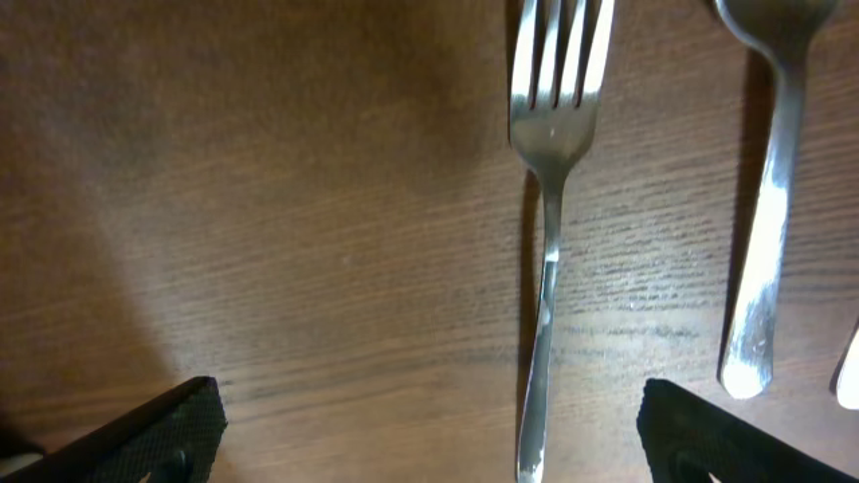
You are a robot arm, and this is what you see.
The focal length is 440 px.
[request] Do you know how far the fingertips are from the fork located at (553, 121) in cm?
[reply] about 8.5 cm
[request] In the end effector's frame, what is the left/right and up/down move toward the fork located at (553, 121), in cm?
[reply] right 3.7 cm, up 5.0 cm
